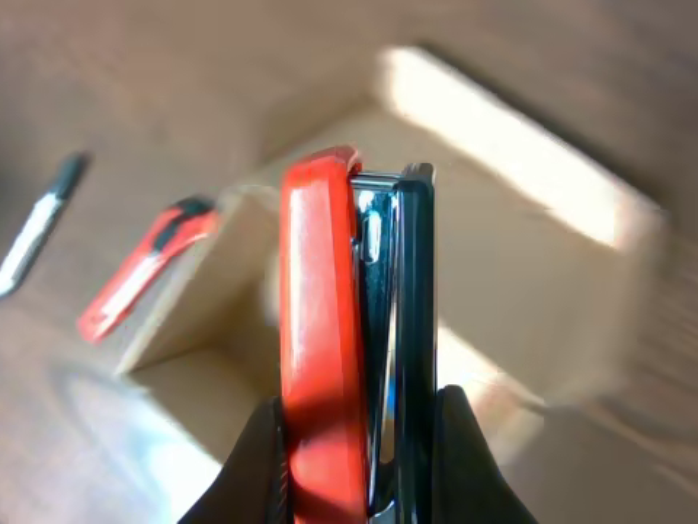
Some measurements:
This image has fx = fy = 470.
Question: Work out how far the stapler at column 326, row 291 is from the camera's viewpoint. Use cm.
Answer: 7.5 centimeters

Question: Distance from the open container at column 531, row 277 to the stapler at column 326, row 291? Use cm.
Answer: 22.4 centimeters

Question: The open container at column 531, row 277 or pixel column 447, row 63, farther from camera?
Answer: pixel column 447, row 63

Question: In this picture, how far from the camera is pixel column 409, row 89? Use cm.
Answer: 33.1 centimeters

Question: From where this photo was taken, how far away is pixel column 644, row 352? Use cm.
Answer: 30.1 centimeters

